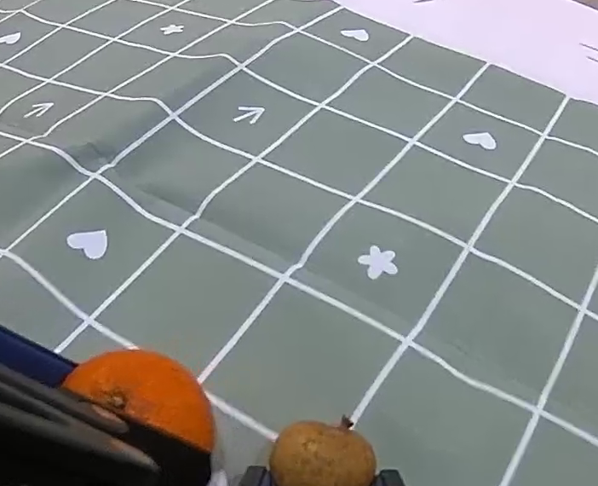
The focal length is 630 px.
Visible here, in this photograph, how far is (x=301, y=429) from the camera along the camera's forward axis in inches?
5.53

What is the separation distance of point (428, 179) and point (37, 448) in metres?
0.22

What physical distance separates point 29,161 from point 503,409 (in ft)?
0.70

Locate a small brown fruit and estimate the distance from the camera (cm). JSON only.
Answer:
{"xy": [324, 467], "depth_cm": 13.3}

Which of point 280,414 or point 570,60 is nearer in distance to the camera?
point 280,414

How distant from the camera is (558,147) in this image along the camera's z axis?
281 mm

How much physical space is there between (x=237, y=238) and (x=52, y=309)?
71 mm

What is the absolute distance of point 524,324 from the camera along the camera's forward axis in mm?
206

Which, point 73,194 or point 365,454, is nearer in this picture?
point 365,454

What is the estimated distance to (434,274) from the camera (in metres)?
0.22

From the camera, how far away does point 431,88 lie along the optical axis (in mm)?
311

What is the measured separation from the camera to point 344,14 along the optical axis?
1.196 feet

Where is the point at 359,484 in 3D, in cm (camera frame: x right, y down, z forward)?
(1.3, 5.3, 13.4)

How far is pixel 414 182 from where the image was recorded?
257 millimetres

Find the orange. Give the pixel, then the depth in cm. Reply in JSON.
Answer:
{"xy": [156, 395], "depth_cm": 15.1}

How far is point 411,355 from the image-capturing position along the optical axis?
0.648 ft

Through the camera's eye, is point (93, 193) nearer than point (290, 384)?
No

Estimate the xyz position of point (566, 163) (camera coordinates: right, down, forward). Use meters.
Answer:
(0.121, -0.039, 0.273)

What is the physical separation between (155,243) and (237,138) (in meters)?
0.07
